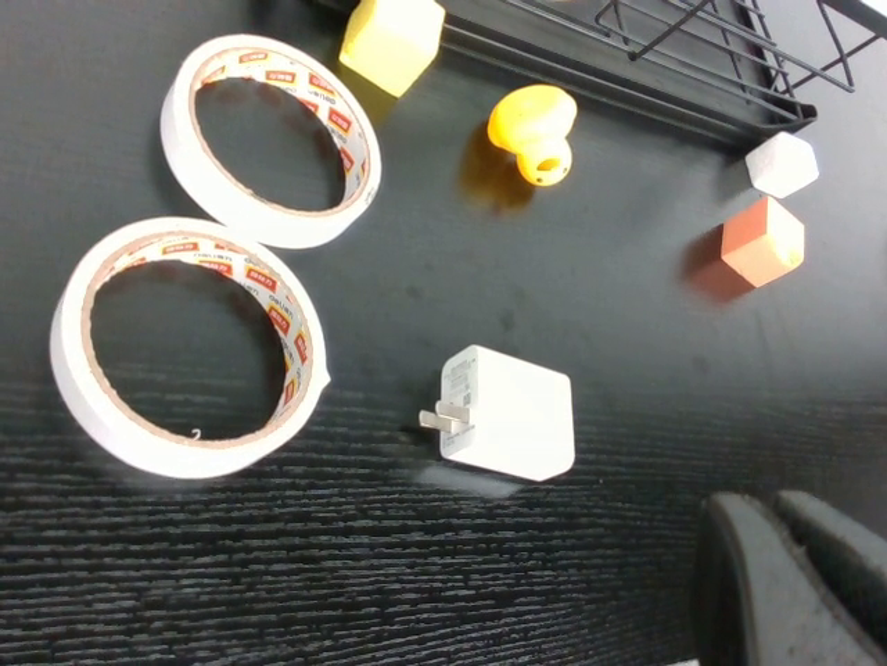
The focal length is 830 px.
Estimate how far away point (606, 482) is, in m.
0.418
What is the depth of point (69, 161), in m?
0.321
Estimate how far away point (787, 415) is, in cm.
53.6
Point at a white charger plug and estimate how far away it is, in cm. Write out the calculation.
Location: (506, 414)
Opposite edges: (441, 396), (574, 434)
Apparent size = √((574 − 441)² + (434 − 396)²) = 138 px
Actual size ≈ 6.2 cm
Distance = focal length × actual size ÷ apparent size = 830 × 6.2 ÷ 138 = 37.3 cm
